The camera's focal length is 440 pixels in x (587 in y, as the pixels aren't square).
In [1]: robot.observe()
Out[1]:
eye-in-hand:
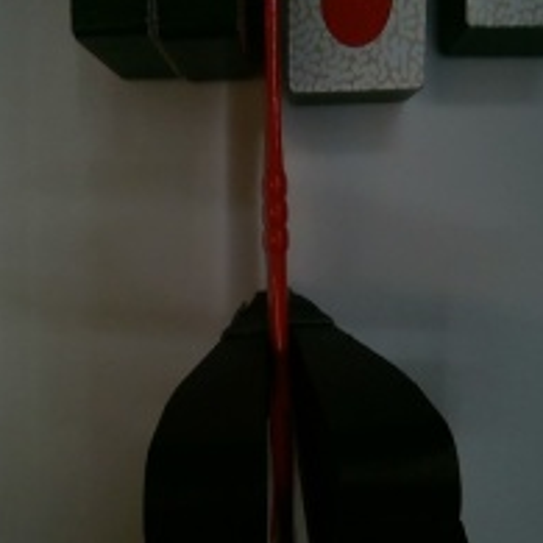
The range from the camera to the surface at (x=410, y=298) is 14.2 cm.
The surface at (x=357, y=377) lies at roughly 9.0 cm from the camera.
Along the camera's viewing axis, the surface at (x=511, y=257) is 14.0 cm out.
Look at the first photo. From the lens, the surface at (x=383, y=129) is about 13.9 cm away.
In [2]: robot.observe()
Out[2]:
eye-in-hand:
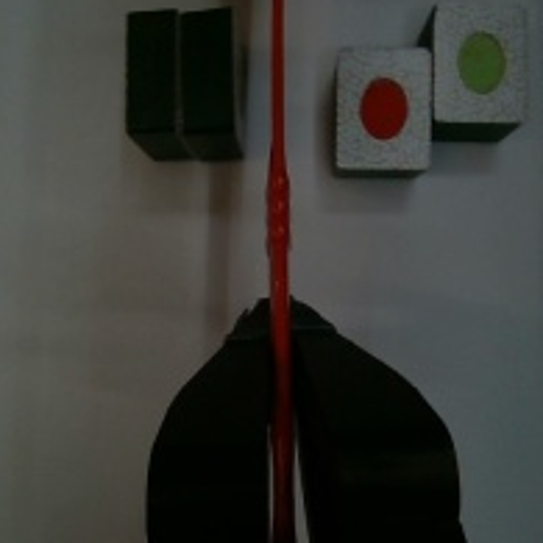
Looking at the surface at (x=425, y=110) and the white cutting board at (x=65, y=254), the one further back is the white cutting board at (x=65, y=254).
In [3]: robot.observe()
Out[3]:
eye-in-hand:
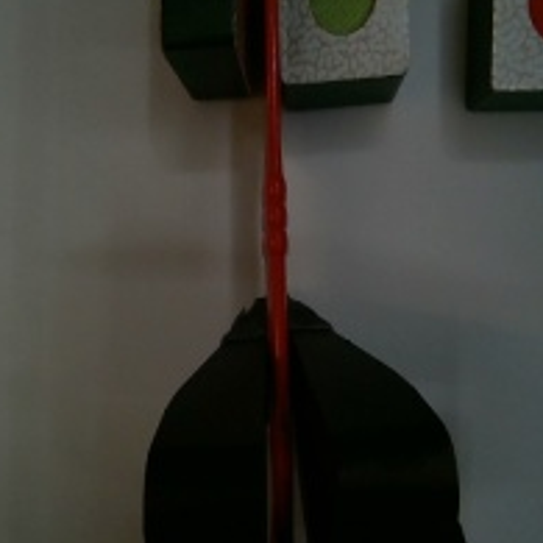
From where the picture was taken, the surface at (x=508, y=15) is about 11.7 cm away.
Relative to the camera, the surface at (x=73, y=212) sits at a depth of 14.9 cm.
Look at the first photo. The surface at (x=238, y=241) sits 14.4 cm from the camera.
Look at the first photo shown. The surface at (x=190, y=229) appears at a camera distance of 14.4 cm.
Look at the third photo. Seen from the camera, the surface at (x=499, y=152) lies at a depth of 13.8 cm.
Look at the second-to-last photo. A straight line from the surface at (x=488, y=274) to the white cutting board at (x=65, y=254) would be 19.6 cm long.
